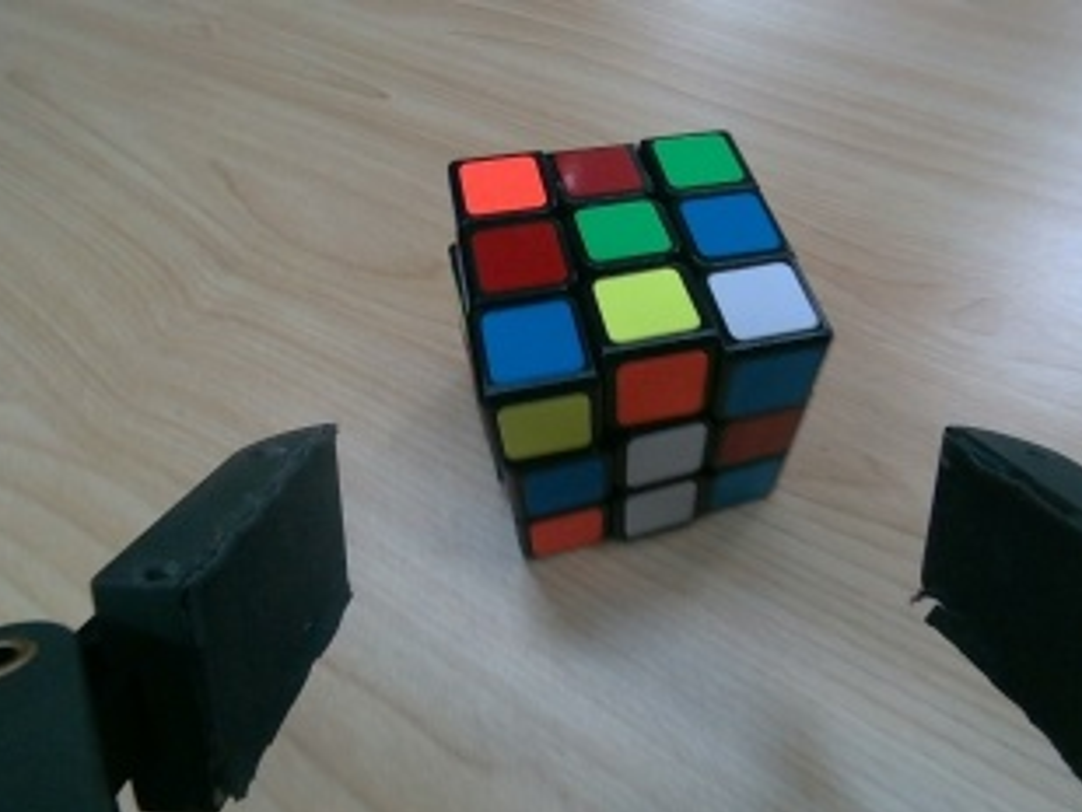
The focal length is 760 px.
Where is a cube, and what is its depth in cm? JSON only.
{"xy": [628, 334], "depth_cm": 11.7}
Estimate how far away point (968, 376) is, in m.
0.18
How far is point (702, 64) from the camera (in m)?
0.27
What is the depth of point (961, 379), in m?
0.18
